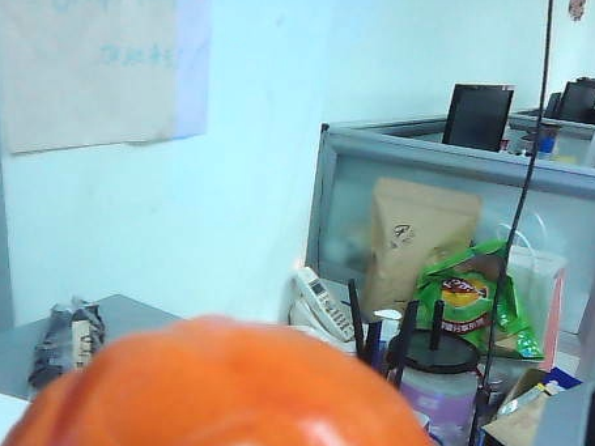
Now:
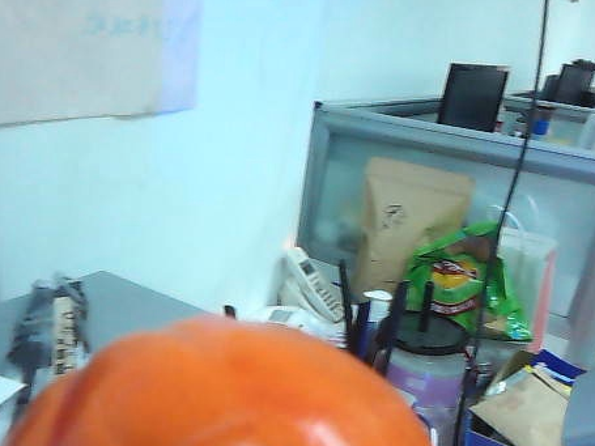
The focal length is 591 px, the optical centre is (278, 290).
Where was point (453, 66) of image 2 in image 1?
[457, 86]
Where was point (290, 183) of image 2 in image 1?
[299, 204]
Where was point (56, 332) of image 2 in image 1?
[76, 356]
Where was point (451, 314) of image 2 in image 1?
[462, 332]
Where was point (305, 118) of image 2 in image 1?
[313, 141]
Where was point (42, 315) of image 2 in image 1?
[61, 339]
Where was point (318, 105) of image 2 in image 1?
[325, 127]
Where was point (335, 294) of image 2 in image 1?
[345, 314]
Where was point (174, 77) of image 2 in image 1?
[185, 104]
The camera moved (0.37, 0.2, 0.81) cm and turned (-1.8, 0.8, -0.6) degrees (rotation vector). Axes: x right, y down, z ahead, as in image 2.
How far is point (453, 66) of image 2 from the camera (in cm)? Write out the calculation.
Match in image 1: (457, 86)
Lens distortion: small
Without the rotation = (457, 86) rotated by (1.8, -0.8, 0.6) degrees = (452, 68)
Parallax in y = 68 - 66 = 2 px, too small to triangulate
Depth by eye ≈ 137.5 cm
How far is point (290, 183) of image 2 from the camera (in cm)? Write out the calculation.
Match in image 1: (299, 204)
Lens distortion: small
Without the rotation = (299, 204) rotated by (1.8, -0.8, 0.6) degrees = (292, 185)
Parallax in x = 292 - 290 = 2 px, too small to triangulate
Depth by eye ≈ 102.4 cm
